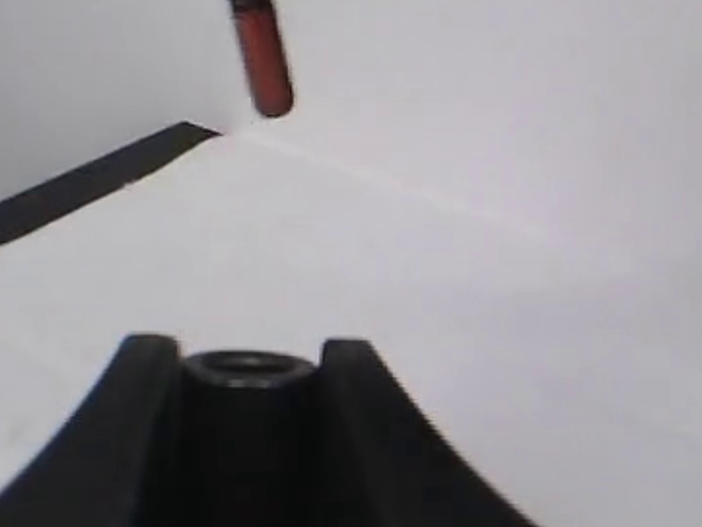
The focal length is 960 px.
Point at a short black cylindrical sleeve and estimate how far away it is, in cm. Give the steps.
Location: (245, 500)
Opposite edges: (176, 502), (316, 507)
Apparent span = sqrt((316 - 176)^2 + (507 - 502)^2) = 140 px
Actual span: about 1.5 cm
Depth = focal length * actual span / apparent span = 960 * 1.5 / 140 = 10.3 cm
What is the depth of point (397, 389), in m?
0.101
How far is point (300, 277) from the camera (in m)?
0.713
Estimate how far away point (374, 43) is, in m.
0.842
